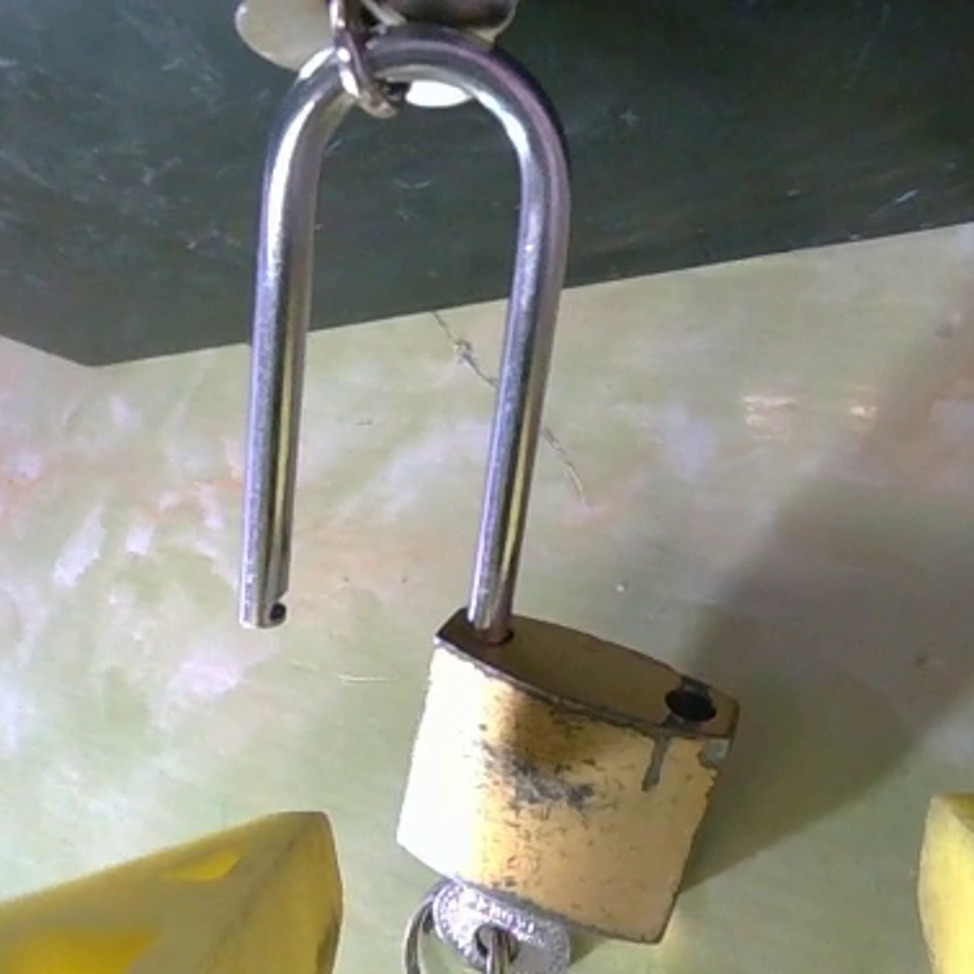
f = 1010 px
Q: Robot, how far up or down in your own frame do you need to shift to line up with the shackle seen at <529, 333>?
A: 1.8 inches up.
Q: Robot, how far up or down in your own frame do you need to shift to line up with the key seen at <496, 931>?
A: 0.8 inches down.
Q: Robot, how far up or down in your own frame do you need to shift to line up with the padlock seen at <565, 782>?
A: 0.3 inches up.
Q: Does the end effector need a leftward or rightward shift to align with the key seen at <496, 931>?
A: Left.
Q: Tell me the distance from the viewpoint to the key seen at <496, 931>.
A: 4.3 inches.
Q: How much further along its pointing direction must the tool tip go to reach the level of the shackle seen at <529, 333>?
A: 0.5 inches.
